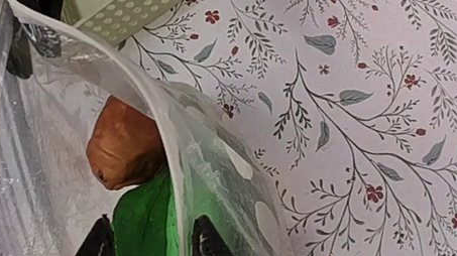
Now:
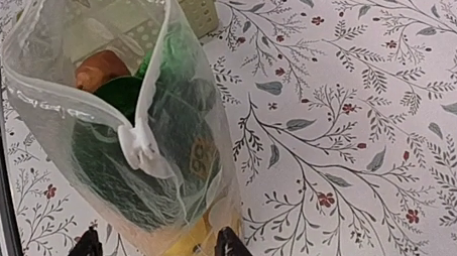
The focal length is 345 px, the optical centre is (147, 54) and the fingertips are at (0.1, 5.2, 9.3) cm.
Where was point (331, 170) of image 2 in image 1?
[384, 160]
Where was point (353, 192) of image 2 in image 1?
[404, 187]
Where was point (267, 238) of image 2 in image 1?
[309, 231]
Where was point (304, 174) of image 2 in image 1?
[354, 162]
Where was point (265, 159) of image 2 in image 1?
[313, 140]
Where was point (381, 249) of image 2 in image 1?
[421, 252]
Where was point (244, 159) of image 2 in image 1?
[289, 138]
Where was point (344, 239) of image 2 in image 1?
[386, 238]
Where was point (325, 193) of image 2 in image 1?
[374, 185]
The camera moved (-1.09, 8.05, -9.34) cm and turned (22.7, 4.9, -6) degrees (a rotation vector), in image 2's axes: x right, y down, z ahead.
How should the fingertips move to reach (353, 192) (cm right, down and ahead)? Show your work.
Match in image 1: (404, 187)
Lens distortion: too large to triangulate
Depth ≈ 26.2 cm
Right of the camera ≈ 19.0 cm
Down from the camera ≈ 12.7 cm
Offset = (right, down, depth) − fingertips = (19.0, 12.7, 26.2) − (0.1, 5.2, 9.3) = (18.9, 7.5, 16.9) cm
If I closed now, would that point be between the fingertips? no
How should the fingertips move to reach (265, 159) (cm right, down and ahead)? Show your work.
Match in image 1: (313, 140)
Lens distortion: noticeable, but triangulation still works here
Without the rotation = (313, 140) rotated by (-22.7, -4.9, 6) degrees = (290, 324)
Disparity in y = 324 − 159 = 165 px
Pixels from centre = 324 − 54 = 270 px
Depth = (focal length × move down − pixels from centre × move ahead) ÷ disparity = (345 × 8.05 − 270 × (-9.34)) ÷ 165 = (2777.25 − (-2521.8)) ÷ 165 = 5299.05 ÷ 165 = 32.1 cm
Right of the camera ≈ 11.8 cm
Down from the camera ≈ 10.5 cm
Offset = (right, down, depth) − fingertips = (11.8, 10.5, 32.1) − (0.1, 5.2, 9.3) = (11.7, 5.3, 22.8) cm
If I closed now, would that point be between the fingertips? no
